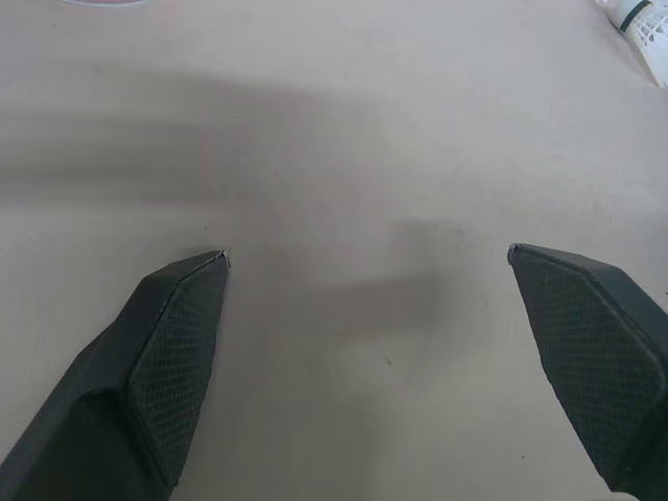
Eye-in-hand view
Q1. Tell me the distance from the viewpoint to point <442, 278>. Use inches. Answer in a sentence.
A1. Along the camera's viewing axis, point <442, 278> is 5.0 in out.

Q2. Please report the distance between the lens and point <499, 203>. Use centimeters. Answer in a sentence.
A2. From the lens, point <499, 203> is about 15.8 cm away.

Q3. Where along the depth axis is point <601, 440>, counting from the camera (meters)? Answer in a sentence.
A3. Point <601, 440> is at a depth of 0.067 m.

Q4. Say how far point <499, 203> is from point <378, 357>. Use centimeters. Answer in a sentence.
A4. In the real scene, point <499, 203> and point <378, 357> are separated by 8.6 cm, point to point.

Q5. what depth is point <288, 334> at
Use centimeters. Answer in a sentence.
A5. The camera is separated from point <288, 334> by 9.9 cm.

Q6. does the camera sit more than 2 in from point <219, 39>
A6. Yes

